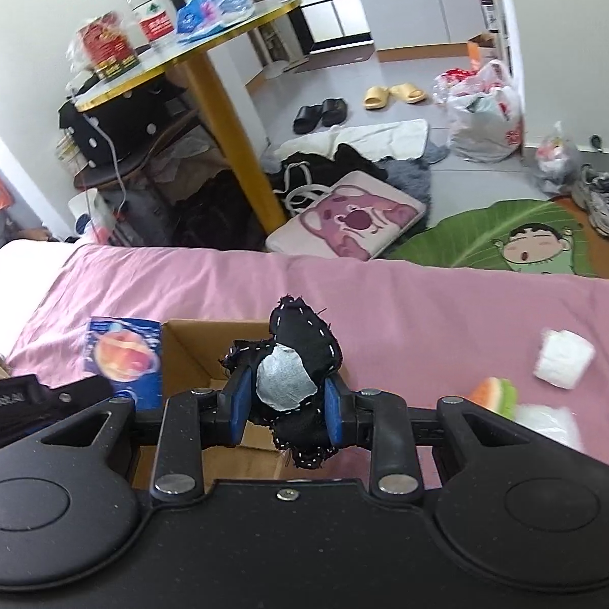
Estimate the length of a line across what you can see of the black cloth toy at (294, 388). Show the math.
Real size ≈ 4.0 cm
Edge pixels: (257, 424), (339, 346)
Apparent size = sqrt((339 - 257)^2 + (424 - 346)^2) = 113 px
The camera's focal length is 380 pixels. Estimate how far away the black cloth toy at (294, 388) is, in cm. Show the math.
Distance = focal length * real size / apparent size = 380 * 4.0 / 113 = 13.5 cm
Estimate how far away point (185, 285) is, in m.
0.461
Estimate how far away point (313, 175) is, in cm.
111.3
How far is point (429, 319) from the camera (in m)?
0.312
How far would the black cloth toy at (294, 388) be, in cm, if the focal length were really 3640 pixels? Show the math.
Distance = focal length * real size / apparent size = 3640 * 4.0 / 113 = 128.8 cm
